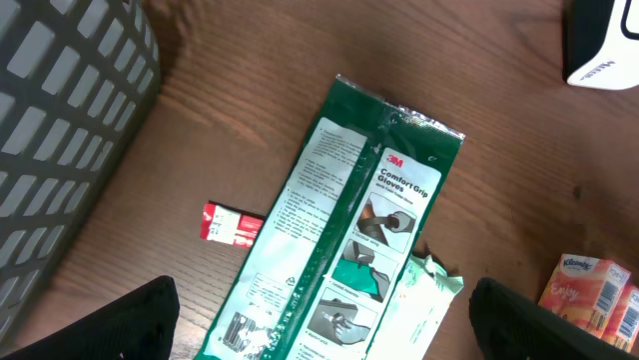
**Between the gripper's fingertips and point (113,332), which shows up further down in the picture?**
point (113,332)

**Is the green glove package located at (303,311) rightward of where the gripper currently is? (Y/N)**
N

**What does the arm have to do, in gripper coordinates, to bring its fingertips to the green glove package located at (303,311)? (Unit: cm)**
1.6cm to the left / 15.5cm down / 13.3cm forward

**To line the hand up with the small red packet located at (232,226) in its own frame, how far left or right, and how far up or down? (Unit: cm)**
8.4cm to the left / 10.0cm down

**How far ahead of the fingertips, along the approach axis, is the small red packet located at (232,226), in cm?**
18.3cm

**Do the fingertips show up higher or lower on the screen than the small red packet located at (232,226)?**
lower

